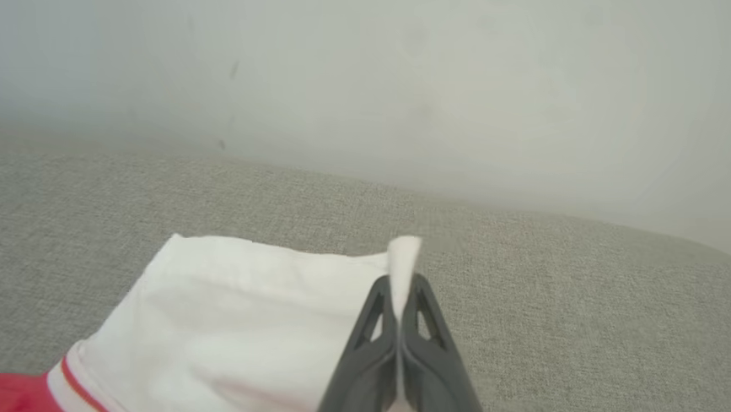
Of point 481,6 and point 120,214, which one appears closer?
point 120,214

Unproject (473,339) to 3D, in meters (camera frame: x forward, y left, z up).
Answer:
(0.194, -0.053, -0.066)

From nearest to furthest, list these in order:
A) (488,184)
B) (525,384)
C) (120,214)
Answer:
(525,384) < (120,214) < (488,184)

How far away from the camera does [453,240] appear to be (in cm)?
25.7

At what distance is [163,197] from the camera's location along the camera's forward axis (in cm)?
26.6

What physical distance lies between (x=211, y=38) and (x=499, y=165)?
28.8cm

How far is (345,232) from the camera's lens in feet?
0.828

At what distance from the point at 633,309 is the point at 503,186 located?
0.734ft

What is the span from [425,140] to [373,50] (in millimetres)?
93

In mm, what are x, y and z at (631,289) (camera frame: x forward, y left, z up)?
(237, -166, -50)

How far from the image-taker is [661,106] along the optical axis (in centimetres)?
35.4

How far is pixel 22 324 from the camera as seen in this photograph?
0.605ft

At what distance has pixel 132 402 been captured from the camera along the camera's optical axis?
0.142m

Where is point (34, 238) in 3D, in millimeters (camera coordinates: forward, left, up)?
(228, 169, -17)

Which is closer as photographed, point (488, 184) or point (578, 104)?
point (578, 104)

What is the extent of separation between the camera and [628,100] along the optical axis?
35.8 centimetres

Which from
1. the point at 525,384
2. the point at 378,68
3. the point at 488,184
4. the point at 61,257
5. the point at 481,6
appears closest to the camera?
the point at 525,384

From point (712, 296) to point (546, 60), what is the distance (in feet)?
0.741

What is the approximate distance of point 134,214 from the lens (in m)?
0.250

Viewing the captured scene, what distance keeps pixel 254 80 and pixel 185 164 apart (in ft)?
0.476

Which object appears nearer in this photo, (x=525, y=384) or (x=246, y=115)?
(x=525, y=384)

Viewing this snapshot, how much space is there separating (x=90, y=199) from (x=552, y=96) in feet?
1.167

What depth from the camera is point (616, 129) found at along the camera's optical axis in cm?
37.3
